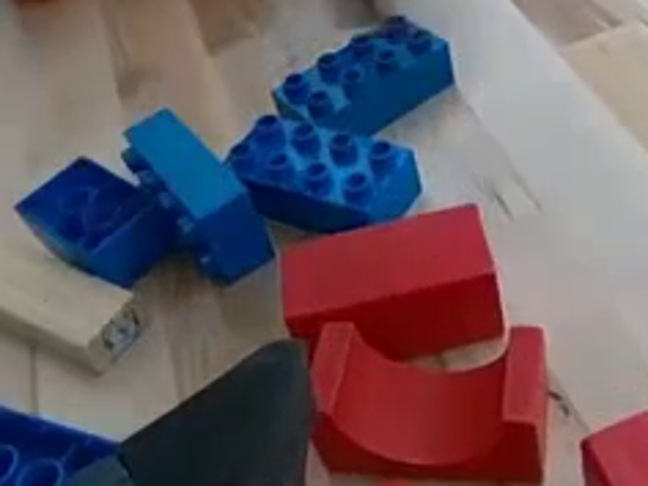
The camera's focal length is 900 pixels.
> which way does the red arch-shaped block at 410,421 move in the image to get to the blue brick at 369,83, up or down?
up
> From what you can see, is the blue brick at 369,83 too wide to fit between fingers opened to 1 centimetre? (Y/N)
Y
